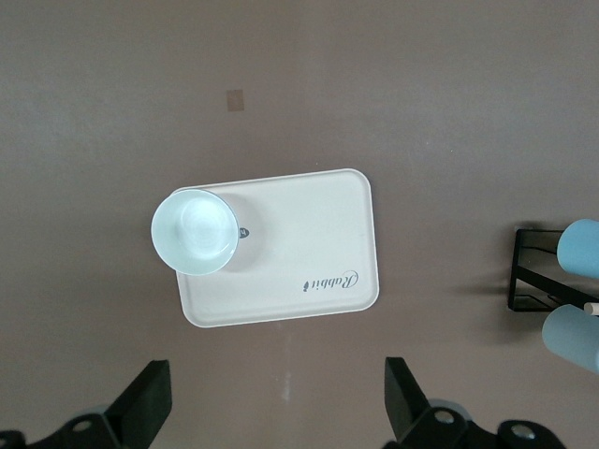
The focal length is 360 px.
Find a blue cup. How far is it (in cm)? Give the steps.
Pixel: (585, 248)
Edge pixels: (577, 221), (577, 274)
Size in pixels = 274 - 221 = 53 px
Physical size ≈ 6.8 cm
Depth = focal length · physical size / size in pixels = 360 · 6.8 / 53 = 46.2 cm
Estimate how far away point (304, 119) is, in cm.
53.1
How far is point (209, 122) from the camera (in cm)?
53.1
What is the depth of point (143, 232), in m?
0.56
